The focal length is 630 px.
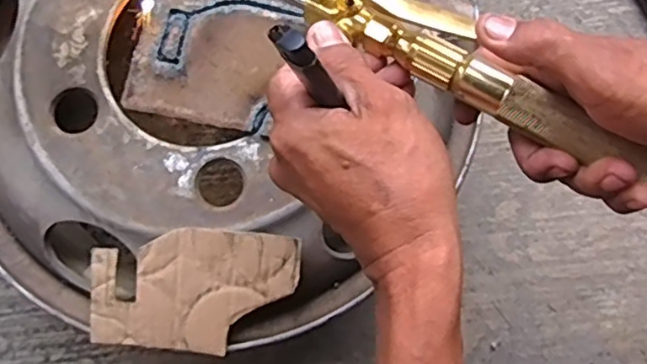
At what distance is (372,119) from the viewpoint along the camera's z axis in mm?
287

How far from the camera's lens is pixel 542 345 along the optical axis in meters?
0.644

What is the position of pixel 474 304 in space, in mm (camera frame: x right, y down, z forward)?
(157, 123, 649)

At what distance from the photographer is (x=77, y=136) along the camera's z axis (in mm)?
475

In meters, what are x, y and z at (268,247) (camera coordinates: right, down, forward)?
(-0.036, 0.044, 0.455)

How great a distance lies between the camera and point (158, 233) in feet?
1.518

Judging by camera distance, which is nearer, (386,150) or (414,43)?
(386,150)

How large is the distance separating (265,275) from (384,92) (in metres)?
0.211

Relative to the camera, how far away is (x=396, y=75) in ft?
1.151

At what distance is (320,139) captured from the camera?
0.288 m

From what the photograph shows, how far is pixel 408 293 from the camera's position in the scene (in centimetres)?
28.0

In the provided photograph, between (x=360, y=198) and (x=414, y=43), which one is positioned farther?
(x=414, y=43)

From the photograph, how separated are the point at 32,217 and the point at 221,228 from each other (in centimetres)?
14.7

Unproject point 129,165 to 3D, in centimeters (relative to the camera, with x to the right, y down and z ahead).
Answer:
(-13.8, -1.4, 46.9)

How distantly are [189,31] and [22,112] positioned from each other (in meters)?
0.135

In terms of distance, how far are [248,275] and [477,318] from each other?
288 millimetres

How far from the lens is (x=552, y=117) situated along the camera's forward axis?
0.314m

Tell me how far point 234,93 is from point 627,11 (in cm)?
47.7

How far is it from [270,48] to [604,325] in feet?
1.465

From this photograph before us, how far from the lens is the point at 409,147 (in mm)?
286
